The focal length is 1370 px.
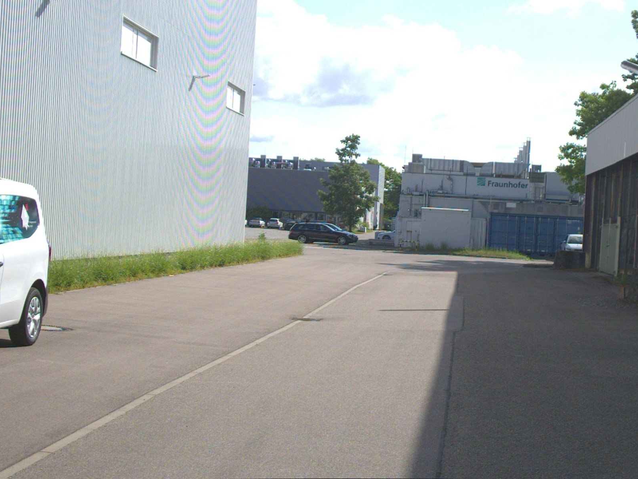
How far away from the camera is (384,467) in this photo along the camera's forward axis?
8.71 metres

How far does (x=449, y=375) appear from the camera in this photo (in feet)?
46.3

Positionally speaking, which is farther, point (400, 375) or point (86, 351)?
point (86, 351)

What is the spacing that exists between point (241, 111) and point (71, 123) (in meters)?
22.2

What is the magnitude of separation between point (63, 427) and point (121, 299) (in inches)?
540

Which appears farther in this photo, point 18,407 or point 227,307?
point 227,307

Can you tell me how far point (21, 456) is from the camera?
880 cm

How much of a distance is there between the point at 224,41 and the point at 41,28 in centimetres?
2029

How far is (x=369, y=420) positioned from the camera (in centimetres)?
1074

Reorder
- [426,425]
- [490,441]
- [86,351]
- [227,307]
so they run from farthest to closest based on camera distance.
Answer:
1. [227,307]
2. [86,351]
3. [426,425]
4. [490,441]

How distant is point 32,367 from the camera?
13.1 meters

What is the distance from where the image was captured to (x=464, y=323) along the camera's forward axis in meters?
22.2

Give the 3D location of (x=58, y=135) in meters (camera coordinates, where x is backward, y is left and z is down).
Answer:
(-30.68, 5.84, -2.30)

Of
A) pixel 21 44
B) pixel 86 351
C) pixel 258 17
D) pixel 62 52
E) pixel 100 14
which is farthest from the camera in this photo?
pixel 258 17

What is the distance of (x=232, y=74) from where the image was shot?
51.1 m

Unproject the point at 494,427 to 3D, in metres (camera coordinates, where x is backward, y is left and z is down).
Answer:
(-10.61, -1.36, 1.45)

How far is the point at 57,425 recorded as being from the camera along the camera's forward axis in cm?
1010

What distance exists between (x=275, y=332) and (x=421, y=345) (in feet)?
9.25

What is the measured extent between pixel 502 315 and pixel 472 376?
10390 mm

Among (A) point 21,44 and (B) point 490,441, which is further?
(A) point 21,44

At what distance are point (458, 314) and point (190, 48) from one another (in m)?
21.9

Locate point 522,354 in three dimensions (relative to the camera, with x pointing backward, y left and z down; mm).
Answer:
(-16572, -2467, 1389)

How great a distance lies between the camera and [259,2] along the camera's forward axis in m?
56.0
